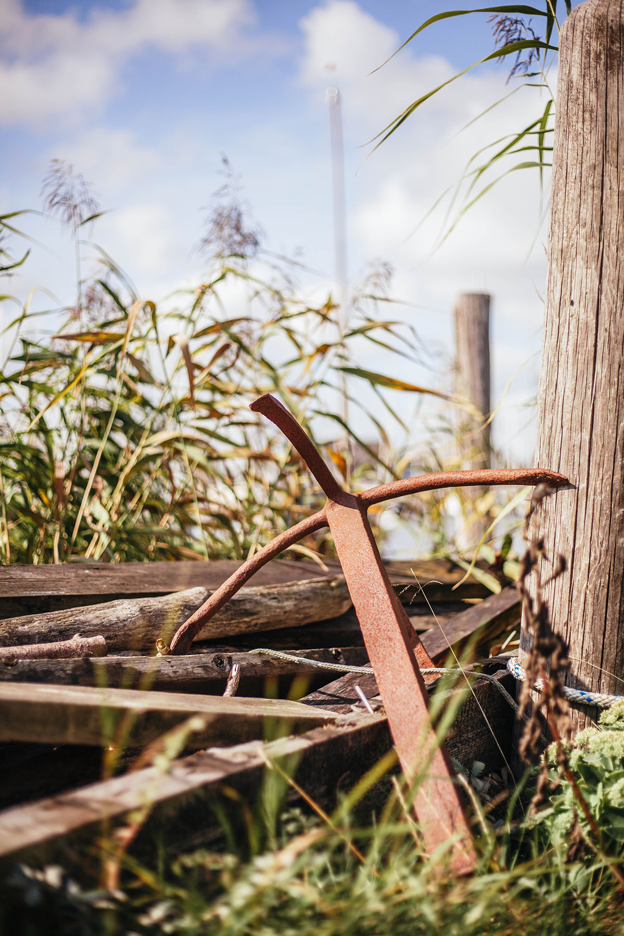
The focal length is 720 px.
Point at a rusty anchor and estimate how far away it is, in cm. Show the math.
Position in the image: (380, 622)
Opposite edges: (268, 394), (458, 873)
Apparent size = √((458 - 268)² + (873 - 394)²) = 515 px
Physical size ≈ 73.1 cm
Depth = focal length × physical size / apparent size = 720 × 73.1 / 515 = 102.2 cm
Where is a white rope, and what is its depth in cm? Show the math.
Position in the image: (369, 669)
Opposite edges: (250, 652), (516, 701)
Apparent size = √((516 - 250)² + (701 - 652)²) = 270 px
Physical size ≈ 45.1 cm
Depth = focal length × physical size / apparent size = 720 × 45.1 / 270 = 120.3 cm
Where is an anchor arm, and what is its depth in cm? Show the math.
Position in the image: (241, 580)
Opposite edges: (169, 650), (323, 509)
Apparent size = √((323 - 169)² + (650 - 509)²) = 209 px
Physical size ≈ 34.4 cm
Depth = focal length × physical size / apparent size = 720 × 34.4 / 209 = 118.5 cm
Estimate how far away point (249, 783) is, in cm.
79.3
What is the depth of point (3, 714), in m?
0.75
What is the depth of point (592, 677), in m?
1.14
